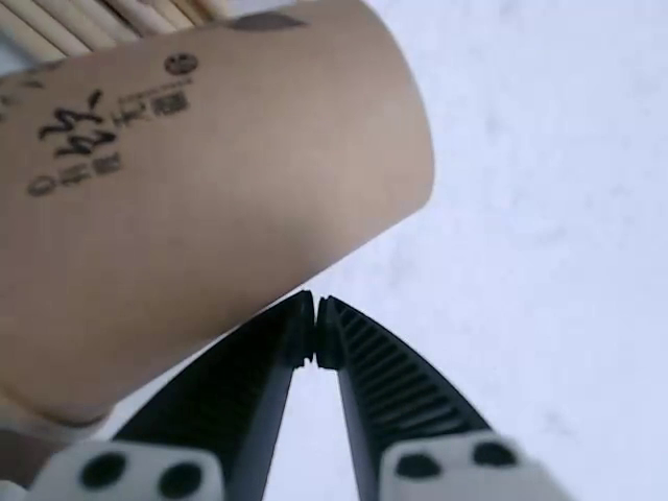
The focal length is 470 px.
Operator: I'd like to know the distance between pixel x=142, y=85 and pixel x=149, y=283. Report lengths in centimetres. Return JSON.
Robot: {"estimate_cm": 3.7}
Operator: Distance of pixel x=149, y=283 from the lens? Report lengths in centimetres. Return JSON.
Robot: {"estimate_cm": 8.8}
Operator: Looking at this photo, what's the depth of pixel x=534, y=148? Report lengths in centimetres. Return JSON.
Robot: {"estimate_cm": 17.3}
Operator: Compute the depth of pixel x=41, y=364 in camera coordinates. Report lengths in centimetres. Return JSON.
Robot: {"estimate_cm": 8.3}
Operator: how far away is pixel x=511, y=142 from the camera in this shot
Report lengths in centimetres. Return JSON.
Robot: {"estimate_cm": 17.0}
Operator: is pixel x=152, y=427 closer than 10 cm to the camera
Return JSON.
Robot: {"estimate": true}
